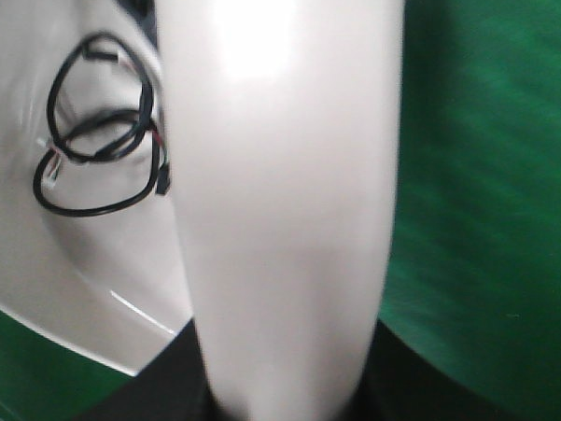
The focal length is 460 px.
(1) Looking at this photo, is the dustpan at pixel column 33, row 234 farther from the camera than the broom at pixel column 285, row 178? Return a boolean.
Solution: true
